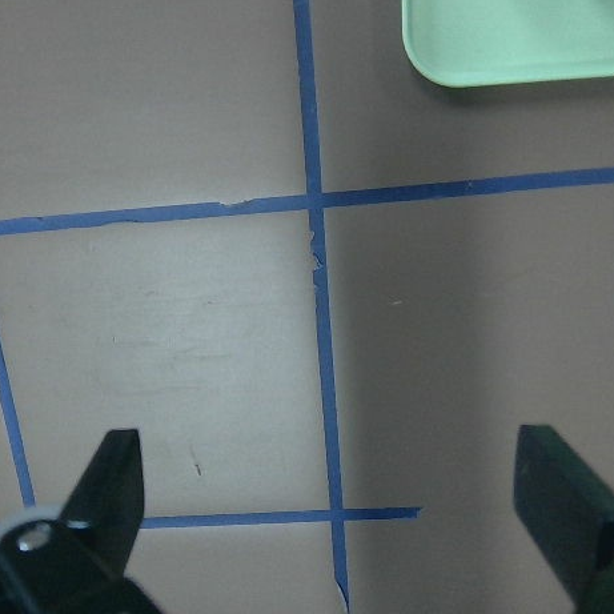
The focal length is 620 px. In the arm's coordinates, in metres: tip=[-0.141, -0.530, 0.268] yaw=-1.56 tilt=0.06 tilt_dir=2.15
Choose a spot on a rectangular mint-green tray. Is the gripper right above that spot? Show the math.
Rectangular mint-green tray: at (474, 28)
Going straight down, the gripper lands at: (327, 256)
Offset right in the image: about 0.089 m
Offset up in the image: about 0.141 m
Image right, in the arm's axes = (cos(yaw), sin(yaw)) = (cos(-1.56), sin(-1.56)) = (0.011, -1.000)
Image up, in the arm's axes = (-sin(yaw), cos(yaw)) = (1.000, 0.011)
Move = offset right * image right + offset up * image up = 0.089 * (0.011, -1.000) + 0.141 * (1.000, 0.011) = (0.142, -0.087) m
Target = tip + move = (-0.141, -0.530) + (0.142, -0.087) = (0.001, -0.617) m
Distance to move = sqrt(0.142^2 + (-0.087)^2) = 0.167 m
Lined up (within 0.02 m)? 0.167 >= 0.02, so no
